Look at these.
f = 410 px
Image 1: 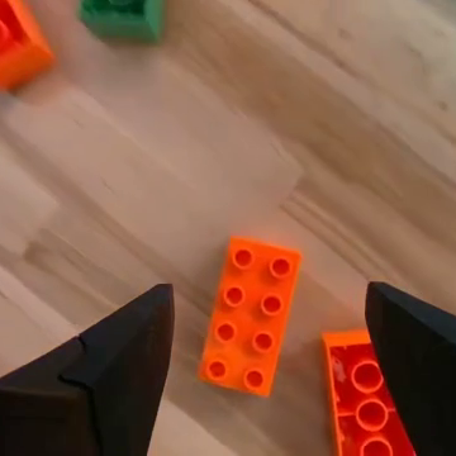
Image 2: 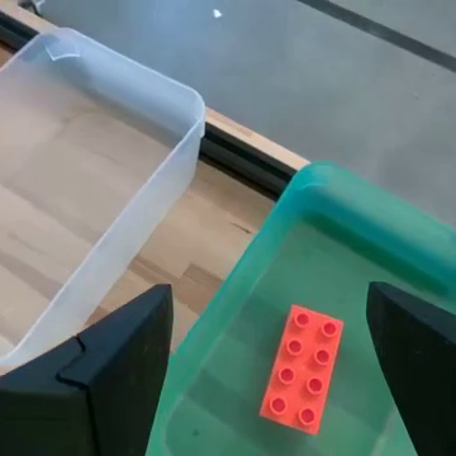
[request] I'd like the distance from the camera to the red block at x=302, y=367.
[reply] 229 mm
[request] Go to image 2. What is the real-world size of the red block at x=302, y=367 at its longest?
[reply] 64 mm
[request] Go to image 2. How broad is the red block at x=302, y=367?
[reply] 32 mm
